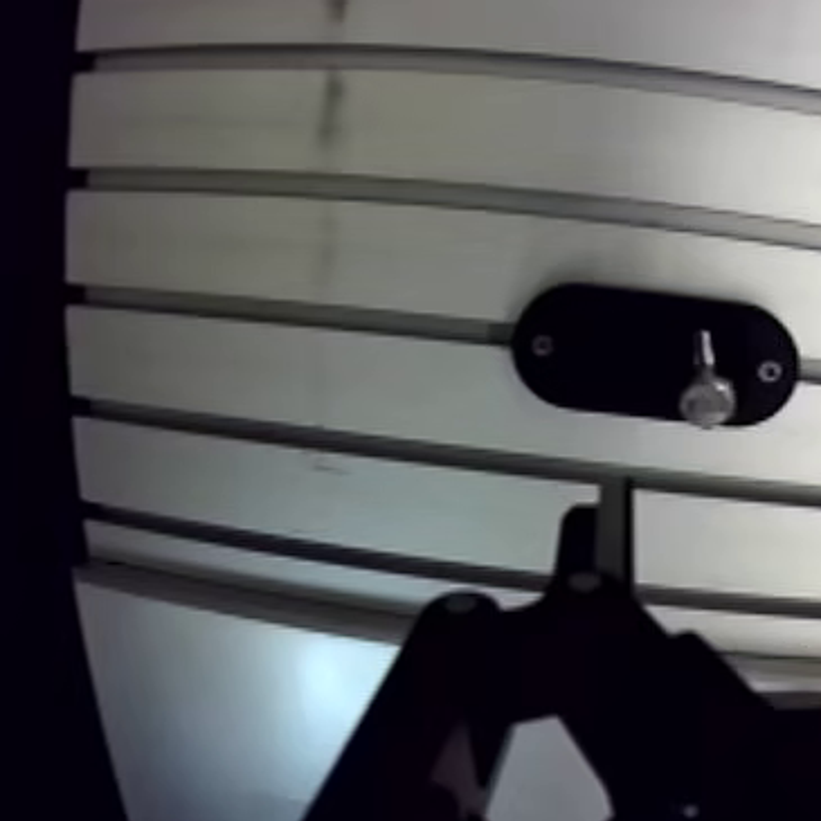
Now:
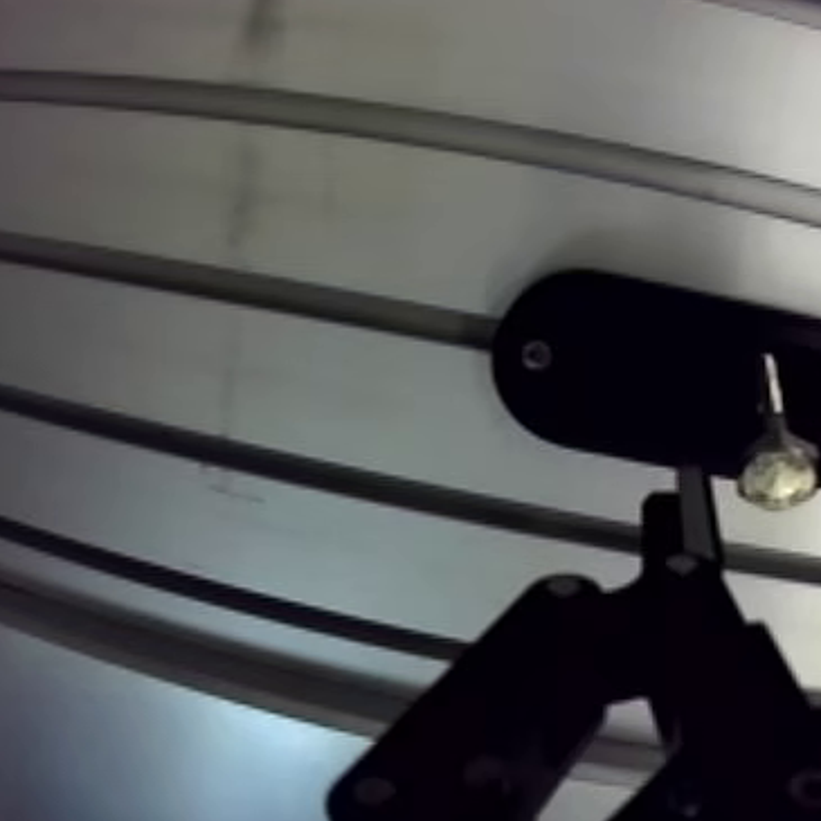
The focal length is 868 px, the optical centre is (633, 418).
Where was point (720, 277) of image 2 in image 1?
[670, 281]
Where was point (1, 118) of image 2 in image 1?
[125, 202]
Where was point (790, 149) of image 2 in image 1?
[709, 186]
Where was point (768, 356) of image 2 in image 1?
[704, 332]
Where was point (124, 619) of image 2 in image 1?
[239, 582]
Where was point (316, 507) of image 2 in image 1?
[391, 473]
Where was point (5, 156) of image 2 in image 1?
[131, 231]
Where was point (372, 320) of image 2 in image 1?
[425, 332]
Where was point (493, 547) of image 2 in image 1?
[527, 492]
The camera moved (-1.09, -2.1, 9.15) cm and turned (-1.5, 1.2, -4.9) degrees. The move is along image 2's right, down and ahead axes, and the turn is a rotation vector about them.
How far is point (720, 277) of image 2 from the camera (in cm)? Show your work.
In image 1: (670, 281)
Lens distortion: small
Without the rotation = (670, 281) rotated by (1.5, -1.2, 4.9) degrees = (665, 261)
Parallax in x = 665 - 720 = -55 px
Pixels from centre = 665 - 633 = 32 px
Depth = (focal length * move right - pixels from centre * move ahead) / parallax = (868 * (-1.09) - 32 * 9.15) / (-55) = (-946.12 - 292.8) / (-55) = -1238.92 / (-55) = 22.5 cm
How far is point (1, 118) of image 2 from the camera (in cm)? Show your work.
In image 1: (125, 202)
Lens distortion: too large to triangulate
Estimated depth: about 19.7 cm
